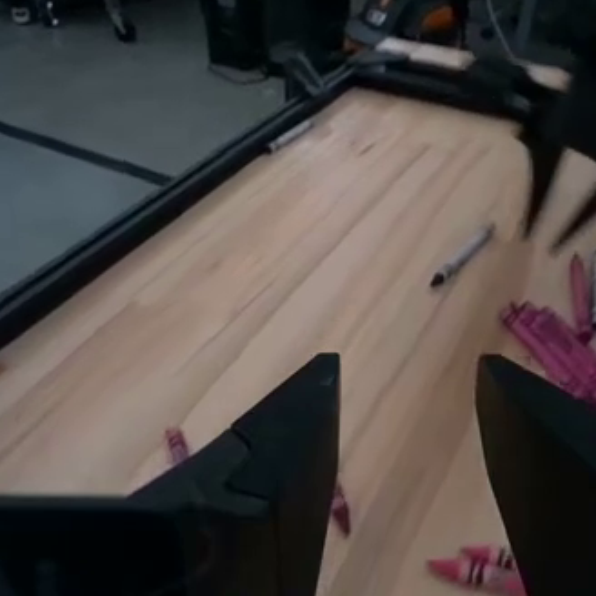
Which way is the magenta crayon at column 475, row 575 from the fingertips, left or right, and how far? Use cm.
Around 4.1 centimetres to the right.
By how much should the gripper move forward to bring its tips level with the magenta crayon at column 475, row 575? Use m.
Around 0.104 metres forward.
